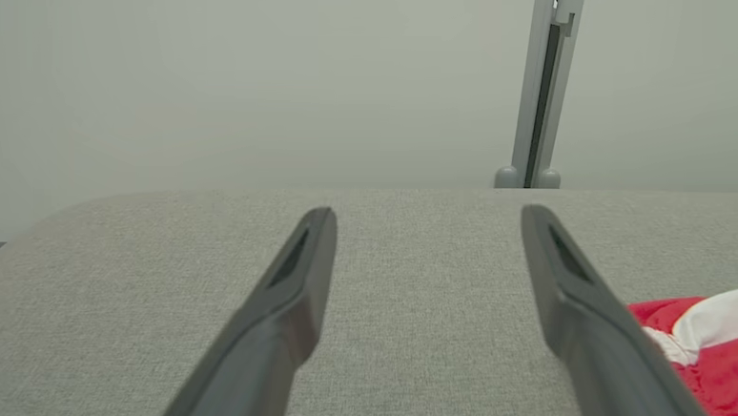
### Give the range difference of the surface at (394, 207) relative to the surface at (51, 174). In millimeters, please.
That's about -424 mm.

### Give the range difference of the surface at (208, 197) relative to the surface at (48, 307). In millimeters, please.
That's about 145 mm.

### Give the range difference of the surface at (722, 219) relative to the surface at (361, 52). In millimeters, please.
That's about -312 mm.

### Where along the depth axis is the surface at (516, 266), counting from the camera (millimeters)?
Roughly 359 mm from the viewpoint.

